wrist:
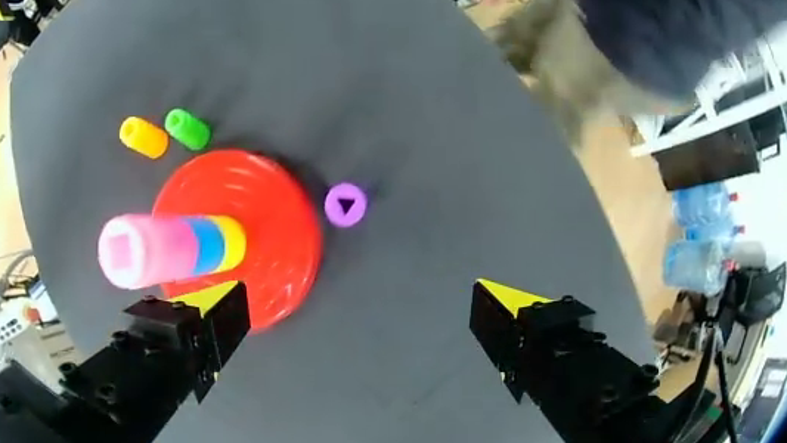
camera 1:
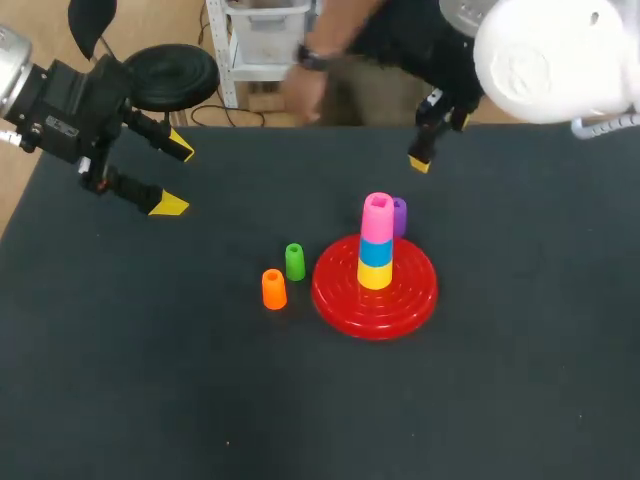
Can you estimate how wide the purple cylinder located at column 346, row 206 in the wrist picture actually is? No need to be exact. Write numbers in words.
thirty-two millimetres
